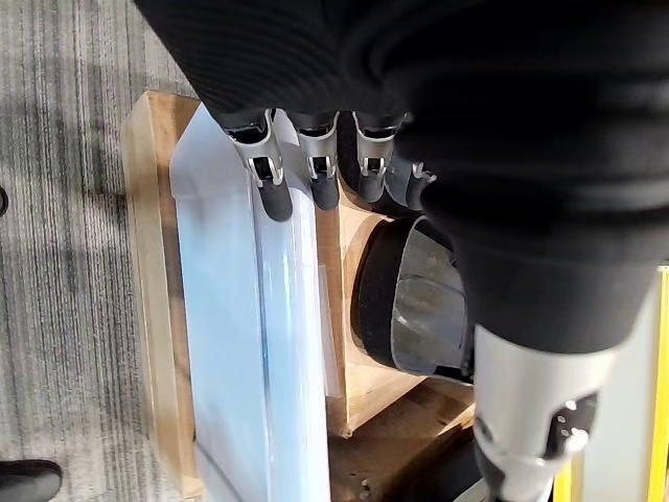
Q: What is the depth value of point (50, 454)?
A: 0.464 metres
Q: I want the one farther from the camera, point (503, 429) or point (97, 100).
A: point (97, 100)
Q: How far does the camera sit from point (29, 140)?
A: 0.446 metres
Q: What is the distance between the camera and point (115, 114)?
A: 0.507 metres
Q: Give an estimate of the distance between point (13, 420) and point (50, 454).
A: 0.071 metres
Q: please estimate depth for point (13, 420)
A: 0.438 metres
